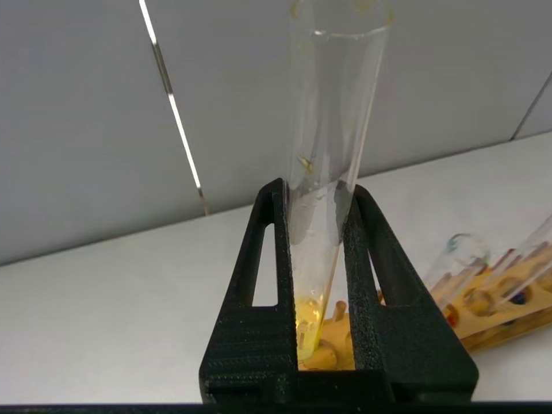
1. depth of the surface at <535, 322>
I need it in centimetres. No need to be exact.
About 32 centimetres from the camera.
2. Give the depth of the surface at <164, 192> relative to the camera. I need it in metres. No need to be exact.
0.40 metres or so.
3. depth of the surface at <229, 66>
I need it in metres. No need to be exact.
Roughly 0.31 metres.
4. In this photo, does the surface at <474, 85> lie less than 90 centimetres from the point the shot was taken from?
Yes.
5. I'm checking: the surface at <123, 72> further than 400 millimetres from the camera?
No.
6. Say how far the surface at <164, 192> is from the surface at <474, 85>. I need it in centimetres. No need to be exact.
Around 35 centimetres, point to point.
